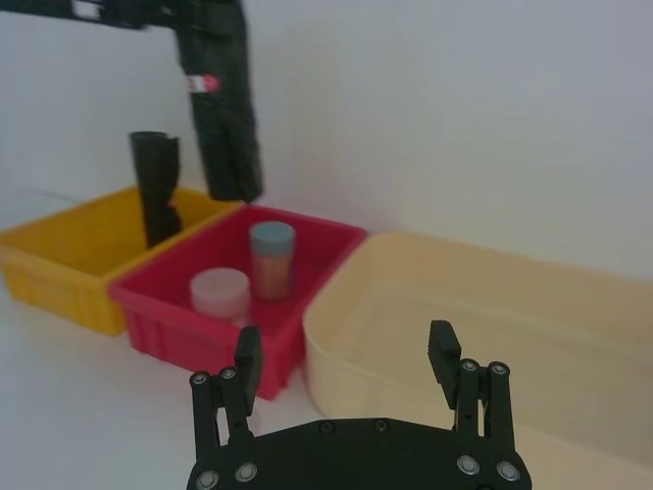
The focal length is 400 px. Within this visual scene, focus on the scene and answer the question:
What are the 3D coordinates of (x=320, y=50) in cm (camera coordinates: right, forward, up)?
(-0.8, 44.7, 21.8)

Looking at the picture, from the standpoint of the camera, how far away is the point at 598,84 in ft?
1.249

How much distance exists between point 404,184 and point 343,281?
0.152m

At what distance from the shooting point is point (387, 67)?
43.4cm

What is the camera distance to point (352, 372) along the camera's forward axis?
28.9cm

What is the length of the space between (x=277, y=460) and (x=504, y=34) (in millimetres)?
427

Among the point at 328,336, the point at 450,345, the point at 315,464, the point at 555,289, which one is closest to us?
the point at 315,464

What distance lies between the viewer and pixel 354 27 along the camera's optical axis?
0.426 metres

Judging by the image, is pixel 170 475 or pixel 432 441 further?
pixel 170 475

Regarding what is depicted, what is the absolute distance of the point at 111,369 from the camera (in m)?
0.355

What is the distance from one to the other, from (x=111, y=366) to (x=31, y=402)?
61 millimetres

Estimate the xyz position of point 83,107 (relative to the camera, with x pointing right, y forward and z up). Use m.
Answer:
(-0.356, 0.577, 0.200)

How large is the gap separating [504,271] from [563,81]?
20.8cm

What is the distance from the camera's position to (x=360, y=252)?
457 millimetres

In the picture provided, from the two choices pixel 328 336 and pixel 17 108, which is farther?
pixel 17 108

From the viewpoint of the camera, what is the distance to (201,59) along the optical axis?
0.875 feet

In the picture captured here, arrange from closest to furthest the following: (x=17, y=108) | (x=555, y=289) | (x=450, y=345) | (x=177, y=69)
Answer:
(x=450, y=345) < (x=555, y=289) < (x=177, y=69) < (x=17, y=108)

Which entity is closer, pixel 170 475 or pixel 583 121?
pixel 170 475

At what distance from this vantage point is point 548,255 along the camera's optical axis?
0.461m

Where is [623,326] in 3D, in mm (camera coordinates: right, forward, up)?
(315, 423, -87)

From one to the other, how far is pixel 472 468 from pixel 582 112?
41.2 cm

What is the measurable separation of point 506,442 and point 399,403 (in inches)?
6.79

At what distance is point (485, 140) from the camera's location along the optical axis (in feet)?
1.428
